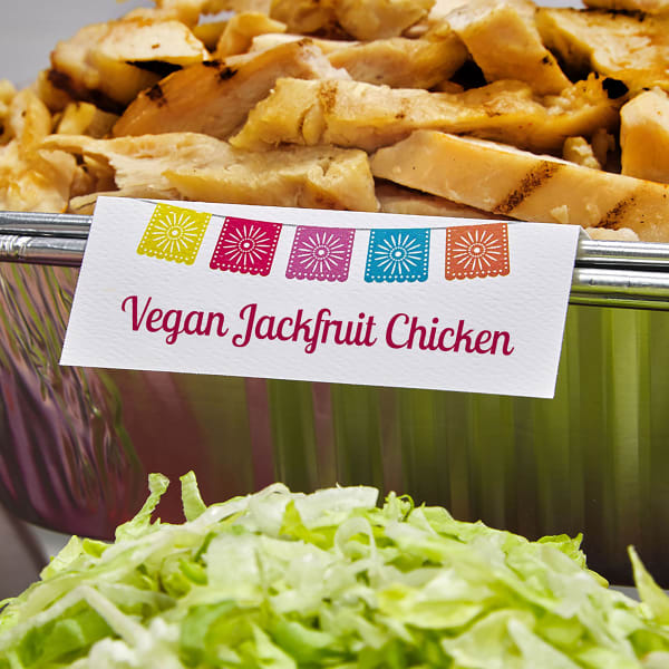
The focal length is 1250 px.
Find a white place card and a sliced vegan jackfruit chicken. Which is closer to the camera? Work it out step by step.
White place card: at (325, 296), depth: about 21.9 cm
Sliced vegan jackfruit chicken: at (422, 112), depth: about 26.3 cm
Comparison: 21.9 < 26.3
Closer to the camera: white place card
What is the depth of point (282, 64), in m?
0.286
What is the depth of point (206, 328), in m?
0.220
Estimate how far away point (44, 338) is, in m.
0.257
